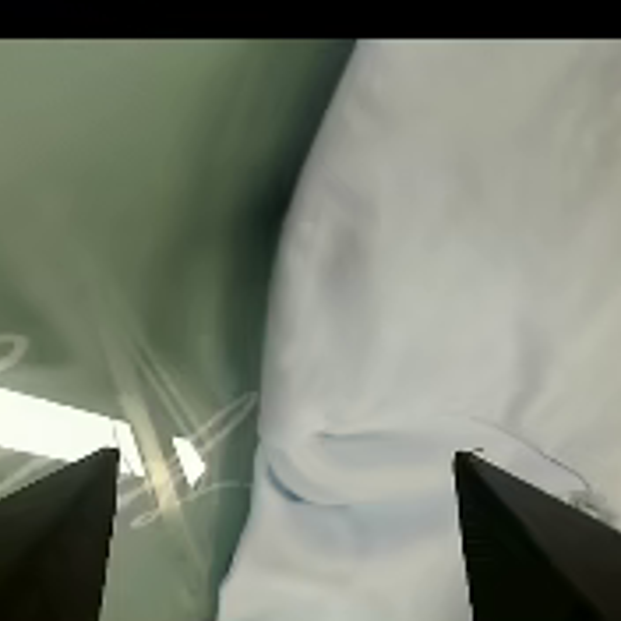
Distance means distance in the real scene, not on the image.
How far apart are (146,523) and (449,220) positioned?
0.368ft

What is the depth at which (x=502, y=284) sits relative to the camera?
25.1cm

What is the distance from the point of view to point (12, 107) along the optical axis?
144 mm

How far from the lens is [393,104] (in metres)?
0.188

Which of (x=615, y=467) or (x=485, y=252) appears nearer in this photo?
(x=485, y=252)

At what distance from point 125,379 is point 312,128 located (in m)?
0.070

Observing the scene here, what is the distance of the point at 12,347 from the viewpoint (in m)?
0.170

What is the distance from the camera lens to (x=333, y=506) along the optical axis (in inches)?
10.64

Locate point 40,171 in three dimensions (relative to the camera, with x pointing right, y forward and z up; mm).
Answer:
(-48, 153, 25)

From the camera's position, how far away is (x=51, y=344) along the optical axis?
0.175 meters

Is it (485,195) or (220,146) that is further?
(485,195)

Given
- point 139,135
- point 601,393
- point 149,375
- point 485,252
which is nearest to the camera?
point 139,135

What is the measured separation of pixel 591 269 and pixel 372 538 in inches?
4.66

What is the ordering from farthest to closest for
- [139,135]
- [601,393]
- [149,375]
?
1. [601,393]
2. [149,375]
3. [139,135]

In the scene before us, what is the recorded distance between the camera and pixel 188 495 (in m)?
0.227

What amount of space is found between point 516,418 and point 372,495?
2.52 inches

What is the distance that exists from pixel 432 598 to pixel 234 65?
267mm

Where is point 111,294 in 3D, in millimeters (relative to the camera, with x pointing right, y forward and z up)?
(-41, 176, 3)

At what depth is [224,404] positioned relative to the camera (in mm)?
214

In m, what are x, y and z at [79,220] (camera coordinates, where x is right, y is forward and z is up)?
(-0.044, 0.163, 0.017)

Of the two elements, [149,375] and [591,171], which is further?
[591,171]

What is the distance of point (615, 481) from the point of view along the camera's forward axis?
1.298 feet

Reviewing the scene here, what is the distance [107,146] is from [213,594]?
159 mm
